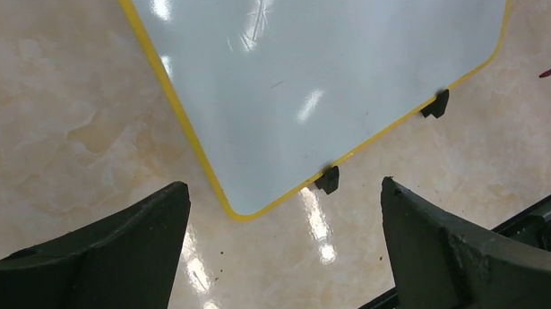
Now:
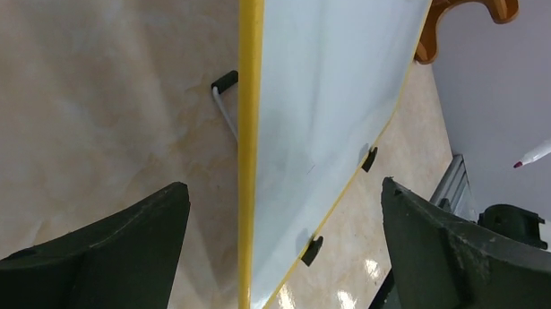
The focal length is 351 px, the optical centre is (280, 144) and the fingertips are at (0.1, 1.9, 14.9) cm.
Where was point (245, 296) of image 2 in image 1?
[219, 192]
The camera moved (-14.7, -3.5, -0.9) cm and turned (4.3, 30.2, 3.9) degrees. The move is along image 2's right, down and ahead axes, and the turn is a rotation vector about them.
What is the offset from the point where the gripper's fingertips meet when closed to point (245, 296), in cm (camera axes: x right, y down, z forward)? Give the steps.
Match in image 1: (219, 192)
Lens distortion: small
With the camera's turn undone = (219, 192) rotated by (-4.3, -30.2, -3.9) degrees = (-12, 251)
Parallax in x = -12 − 245 = -257 px
Pixels from centre = -12 − 280 = -292 px
Depth = (focal length × move right − pixels from centre × move ahead) ÷ parallax = (351 × (-14.7) − (-292) × (-0.9)) ÷ (-257) = (-5159.7 − 262.8) ÷ (-257) = -5422.5 ÷ (-257) = 21.1 cm
Right of the camera = (x − centre x) × depth ÷ focal length = (245 − 280) × 21.1 ÷ 351 = -2.1 cm
Down from the camera = (y − centre y) × depth ÷ focal length = (296 − 144) × 21.1 ÷ 351 = 9.1 cm
From the fingertips = (right, down, depth) − fingertips = (-2.1, 9.1, 21.1) − (0.1, 1.9, 14.9) = (-2.2, 7.2, 6.2) cm
Between the fingers? no
